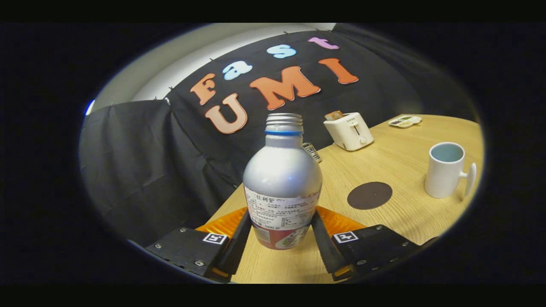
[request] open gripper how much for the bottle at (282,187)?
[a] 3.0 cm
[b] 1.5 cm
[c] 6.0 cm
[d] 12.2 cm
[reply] c
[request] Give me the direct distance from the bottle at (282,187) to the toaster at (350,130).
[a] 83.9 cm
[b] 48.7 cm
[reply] b
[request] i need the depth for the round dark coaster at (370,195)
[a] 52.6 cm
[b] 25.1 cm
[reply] b
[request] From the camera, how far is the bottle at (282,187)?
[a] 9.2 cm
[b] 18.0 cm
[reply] a
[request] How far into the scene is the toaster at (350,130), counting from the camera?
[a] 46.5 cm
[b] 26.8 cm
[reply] a
